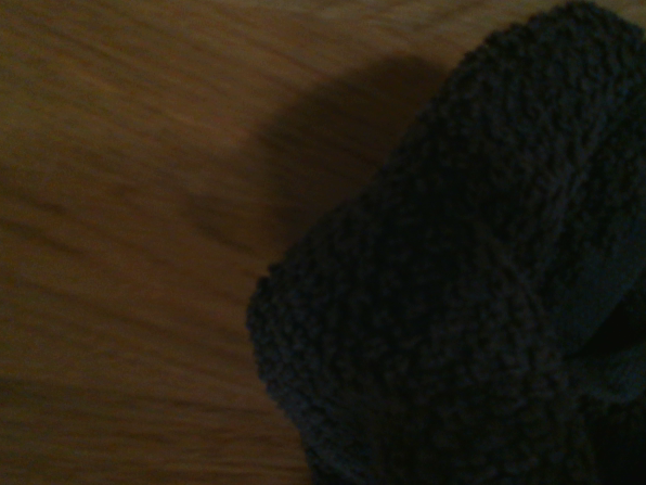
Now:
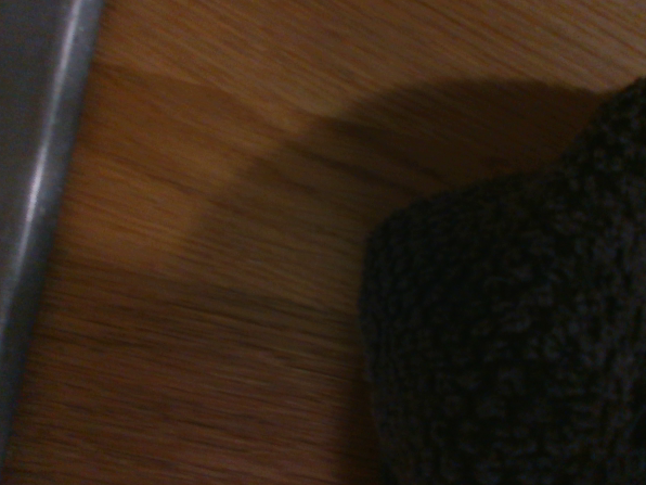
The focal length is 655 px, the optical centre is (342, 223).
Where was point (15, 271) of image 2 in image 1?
out of view
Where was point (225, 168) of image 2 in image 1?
out of view
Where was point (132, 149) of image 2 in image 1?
out of view
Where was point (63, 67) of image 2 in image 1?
out of view
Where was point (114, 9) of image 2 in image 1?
out of view
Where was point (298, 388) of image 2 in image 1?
out of view
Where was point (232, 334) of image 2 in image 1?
out of view
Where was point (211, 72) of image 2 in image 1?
out of view
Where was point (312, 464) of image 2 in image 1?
out of view
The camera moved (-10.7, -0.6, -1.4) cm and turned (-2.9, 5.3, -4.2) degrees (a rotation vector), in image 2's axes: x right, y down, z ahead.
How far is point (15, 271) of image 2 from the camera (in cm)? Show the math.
Match in image 1: out of view, so can't triangulate
Estimated depth ~ 14.8 cm
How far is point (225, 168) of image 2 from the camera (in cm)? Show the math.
Match in image 1: out of view, so can't triangulate
Estimated depth ~ 15.9 cm
